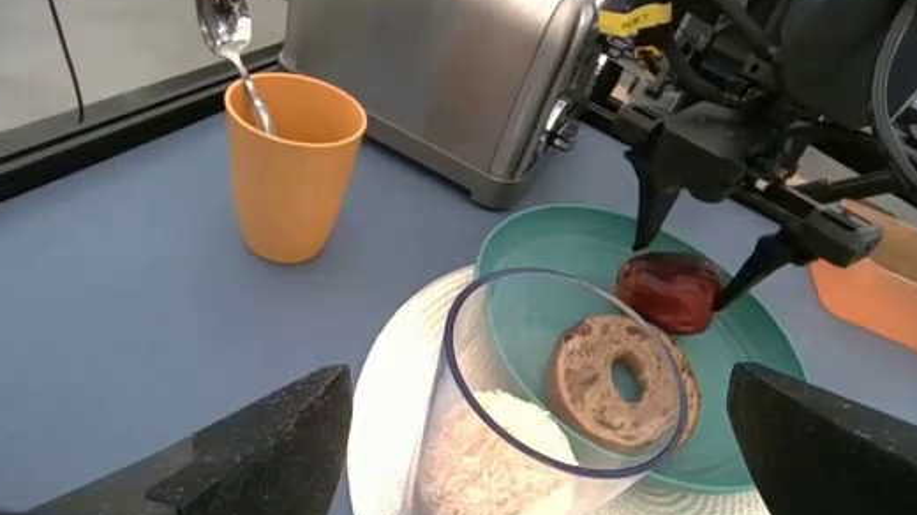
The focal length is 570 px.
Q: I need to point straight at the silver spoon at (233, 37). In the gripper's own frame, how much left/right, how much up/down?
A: It's 6.0 inches left and 3.3 inches up in the gripper's frame.
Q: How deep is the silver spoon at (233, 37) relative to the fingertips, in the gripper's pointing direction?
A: I'd say 10.0 inches.
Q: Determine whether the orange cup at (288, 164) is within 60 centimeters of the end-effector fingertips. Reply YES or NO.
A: YES
